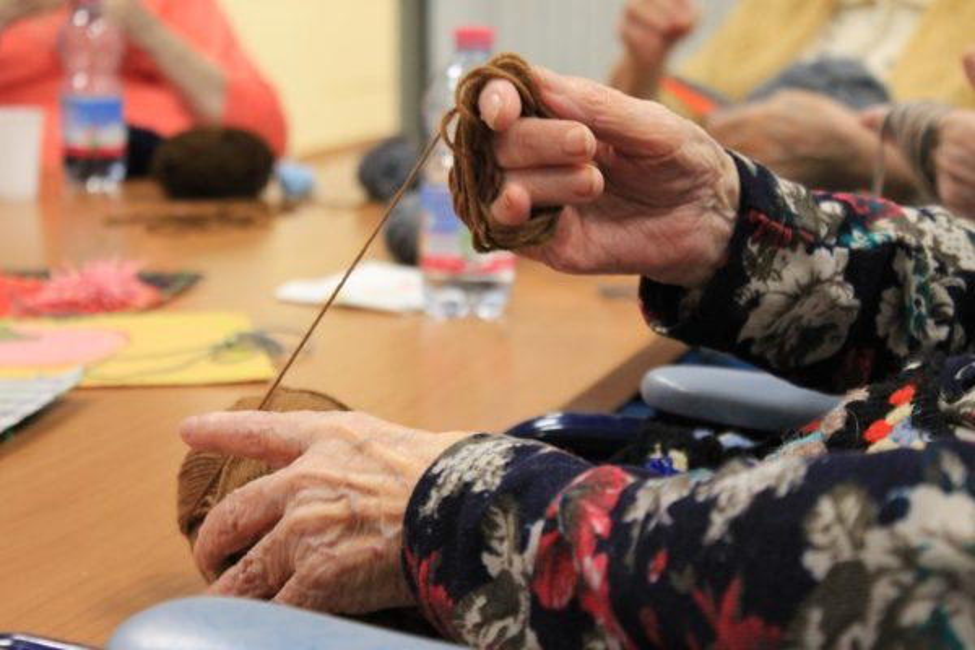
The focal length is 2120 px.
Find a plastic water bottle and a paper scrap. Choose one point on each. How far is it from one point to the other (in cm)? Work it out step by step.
Plastic water bottle: pixel (439, 220), depth ≈ 156.0 cm
Paper scrap: pixel (363, 288), depth ≈ 159.5 cm
Gap in the image plane ≈ 7.6 cm
Depth gap = 159.5 - 156.0 = 3.5 cm
Distance = sqrt(gap in the image plane^2 + depth gap^2) = sqrt(7.6^2 + 3.5^2) = 8.4 cm
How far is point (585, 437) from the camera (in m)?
1.176
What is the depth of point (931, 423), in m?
0.965
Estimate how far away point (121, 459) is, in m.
1.168
